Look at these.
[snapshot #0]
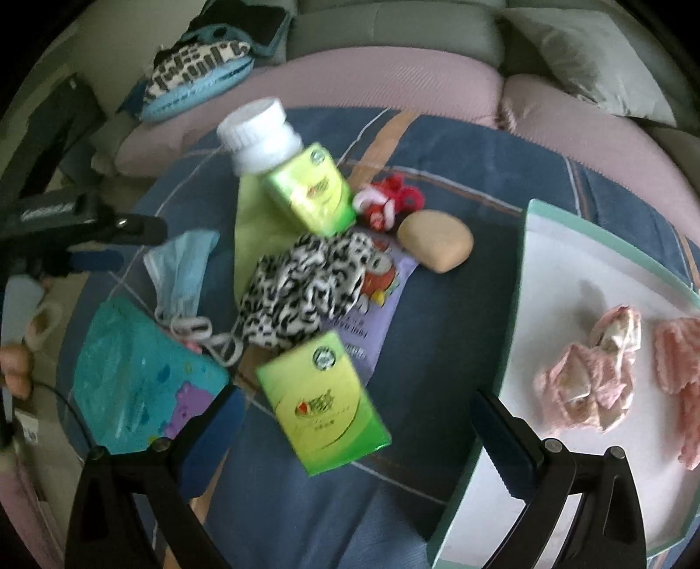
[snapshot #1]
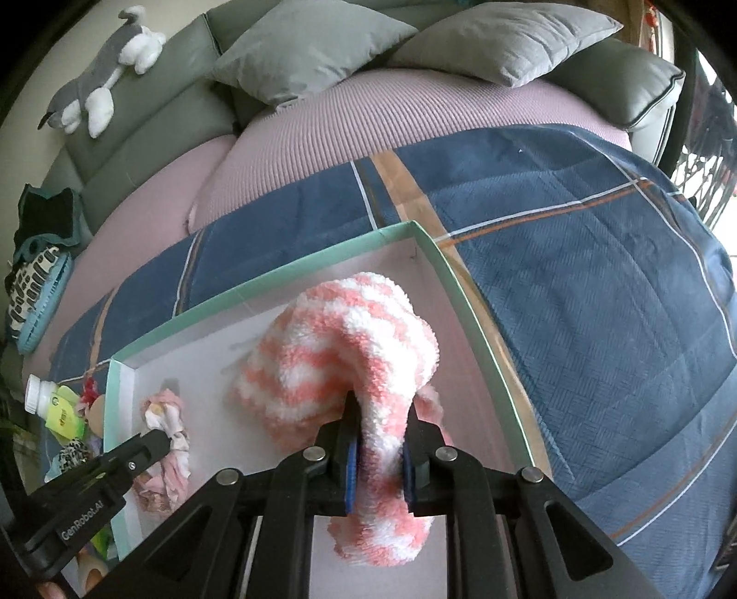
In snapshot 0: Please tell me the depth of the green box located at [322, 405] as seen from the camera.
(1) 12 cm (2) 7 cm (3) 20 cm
(1) 12 cm
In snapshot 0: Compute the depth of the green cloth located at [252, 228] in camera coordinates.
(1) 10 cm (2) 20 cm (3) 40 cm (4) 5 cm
(2) 20 cm
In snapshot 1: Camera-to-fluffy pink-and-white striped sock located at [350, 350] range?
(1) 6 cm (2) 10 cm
(2) 10 cm
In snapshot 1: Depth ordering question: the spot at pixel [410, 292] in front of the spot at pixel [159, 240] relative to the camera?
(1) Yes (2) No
(1) Yes
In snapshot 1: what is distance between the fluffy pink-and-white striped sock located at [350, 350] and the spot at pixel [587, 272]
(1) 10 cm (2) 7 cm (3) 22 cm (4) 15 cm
(4) 15 cm
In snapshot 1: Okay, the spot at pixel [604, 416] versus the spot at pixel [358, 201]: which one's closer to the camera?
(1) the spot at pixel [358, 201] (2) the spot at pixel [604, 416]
(2) the spot at pixel [604, 416]
